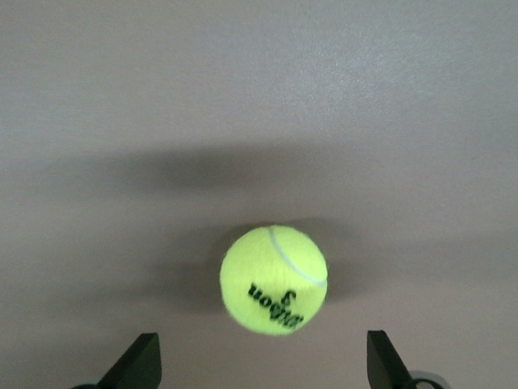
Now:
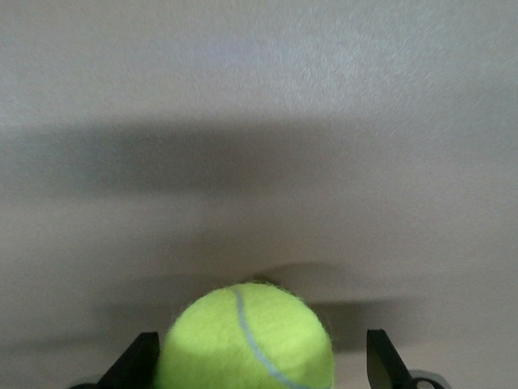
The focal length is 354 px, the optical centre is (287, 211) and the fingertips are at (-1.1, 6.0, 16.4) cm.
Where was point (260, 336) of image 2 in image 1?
[284, 247]
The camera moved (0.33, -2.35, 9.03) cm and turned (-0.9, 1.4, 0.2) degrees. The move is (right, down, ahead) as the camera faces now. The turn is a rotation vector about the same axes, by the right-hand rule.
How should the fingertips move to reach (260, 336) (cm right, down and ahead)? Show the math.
In image 1: (284, 247)
Lens distortion: small
Corrected for the turn = (284, 247) rotated by (0.9, -1.4, -0.2) degrees = (275, 241)
Disparity in y = 241 - 336 = -95 px
Pixels from centre = 241 - 211 = 30 px
Depth = (focal length * move down - pixels from centre * move ahead) / disparity = (354 * (-2.35) - 30 * 9.03) / (-95) = (-831.9 - 270.9) / (-95) = -1102.8 / (-95) = 11.6 cm
Right of the camera = (x - centre x) * depth / focal length = (260 - 287) * 11.6 / 354 = -0.9 cm
Down from the camera = (y - centre y) * depth / focal length = (336 - 211) * 11.6 / 354 = 4.1 cm
From the fingertips = (right, down, depth) - fingertips = (-0.9, 4.1, 11.6) - (-1.1, 6.0, 16.4) = (0.2, -1.9, -4.8) cm
Between the fingers? no
